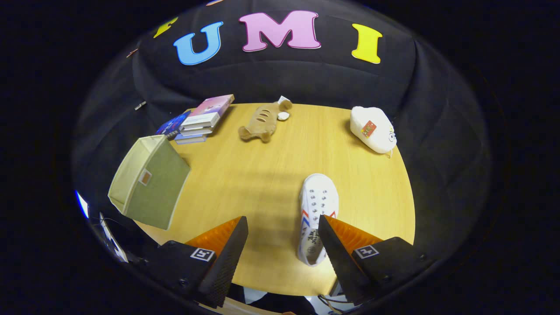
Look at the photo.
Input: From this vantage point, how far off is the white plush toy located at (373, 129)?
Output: 13.4 inches
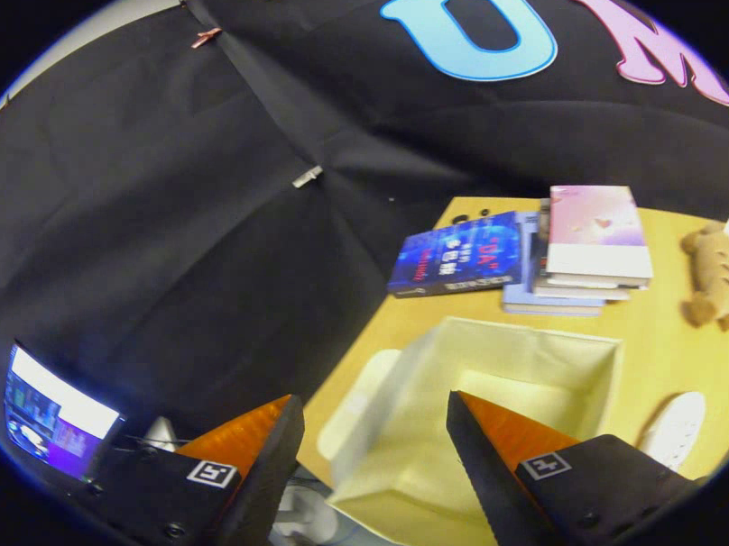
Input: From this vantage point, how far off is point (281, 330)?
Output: 34.4 inches
